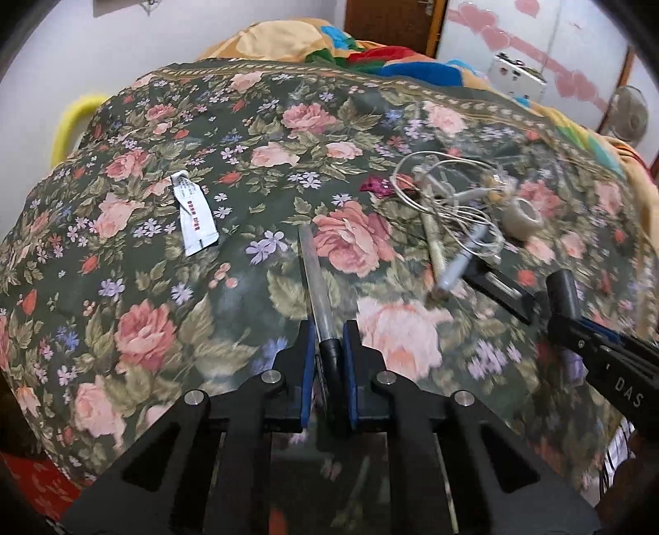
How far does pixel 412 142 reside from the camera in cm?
22.9

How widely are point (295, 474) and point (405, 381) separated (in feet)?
0.247

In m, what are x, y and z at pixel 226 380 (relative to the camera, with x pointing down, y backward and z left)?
(0.058, -0.112, 0.053)

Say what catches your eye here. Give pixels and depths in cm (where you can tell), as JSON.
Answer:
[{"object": "pen", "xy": [315, 280], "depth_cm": 13.9}, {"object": "floral bedspread", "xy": [206, 312], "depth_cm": 13.1}, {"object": "white sachet", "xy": [193, 214], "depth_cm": 17.2}, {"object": "fan", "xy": [629, 119]}, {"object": "grey marker", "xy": [456, 267], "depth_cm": 13.7}, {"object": "small pink wrapper", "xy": [377, 184], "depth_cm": 19.6}]

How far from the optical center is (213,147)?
0.753ft

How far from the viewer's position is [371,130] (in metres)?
0.236

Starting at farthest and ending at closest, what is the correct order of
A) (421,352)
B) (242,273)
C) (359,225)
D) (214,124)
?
1. (214,124)
2. (359,225)
3. (242,273)
4. (421,352)

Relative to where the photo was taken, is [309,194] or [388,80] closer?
[309,194]

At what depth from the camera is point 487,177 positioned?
20.6cm

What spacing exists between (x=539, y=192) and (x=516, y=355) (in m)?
0.186

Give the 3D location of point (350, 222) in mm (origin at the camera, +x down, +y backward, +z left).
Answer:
(-30, -172, -14)

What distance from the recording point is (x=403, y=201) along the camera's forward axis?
187mm

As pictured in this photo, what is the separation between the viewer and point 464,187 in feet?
0.679

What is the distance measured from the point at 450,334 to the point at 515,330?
0.179 feet

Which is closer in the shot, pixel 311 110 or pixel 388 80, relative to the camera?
pixel 311 110

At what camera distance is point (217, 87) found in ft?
0.900

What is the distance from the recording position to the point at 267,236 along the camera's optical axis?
0.533 feet

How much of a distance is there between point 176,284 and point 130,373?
6.7 centimetres
